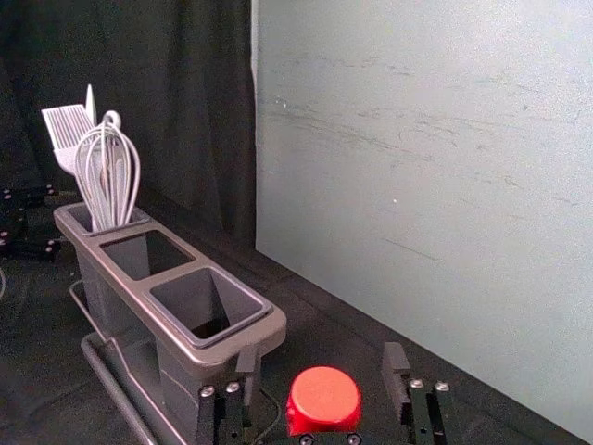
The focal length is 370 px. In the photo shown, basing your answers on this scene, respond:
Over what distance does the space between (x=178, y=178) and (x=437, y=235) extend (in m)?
0.65

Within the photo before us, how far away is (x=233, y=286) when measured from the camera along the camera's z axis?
0.23 metres

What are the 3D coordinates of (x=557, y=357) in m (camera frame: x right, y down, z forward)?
(0.436, 0.223, 0.603)

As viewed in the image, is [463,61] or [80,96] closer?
[463,61]

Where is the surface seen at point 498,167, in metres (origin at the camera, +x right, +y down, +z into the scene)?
(0.327, -0.091, 0.587)

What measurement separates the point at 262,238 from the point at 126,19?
61.5 centimetres

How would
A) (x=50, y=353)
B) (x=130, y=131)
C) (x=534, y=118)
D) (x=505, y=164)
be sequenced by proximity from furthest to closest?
(x=130, y=131) > (x=505, y=164) > (x=534, y=118) > (x=50, y=353)

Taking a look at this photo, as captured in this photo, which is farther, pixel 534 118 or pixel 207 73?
pixel 207 73

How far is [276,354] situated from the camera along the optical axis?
1.305ft

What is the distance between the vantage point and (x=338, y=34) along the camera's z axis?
0.72 metres

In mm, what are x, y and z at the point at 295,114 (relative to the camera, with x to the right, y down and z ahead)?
(-2, -254, 850)

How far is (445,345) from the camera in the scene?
74.6 centimetres

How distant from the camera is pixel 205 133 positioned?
925 millimetres

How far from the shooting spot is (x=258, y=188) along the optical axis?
1013 mm

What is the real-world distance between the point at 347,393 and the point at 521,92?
0.57 metres

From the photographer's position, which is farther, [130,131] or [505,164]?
[130,131]

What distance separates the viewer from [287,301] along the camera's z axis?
1.563 feet

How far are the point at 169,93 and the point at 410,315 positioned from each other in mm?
743

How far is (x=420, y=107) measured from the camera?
64.7 centimetres

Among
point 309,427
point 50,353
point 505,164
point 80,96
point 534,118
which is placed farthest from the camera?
point 80,96

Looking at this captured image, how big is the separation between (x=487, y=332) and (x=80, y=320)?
2.183 feet

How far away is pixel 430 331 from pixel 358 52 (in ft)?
1.91

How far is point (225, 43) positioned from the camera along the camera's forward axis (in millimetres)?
838
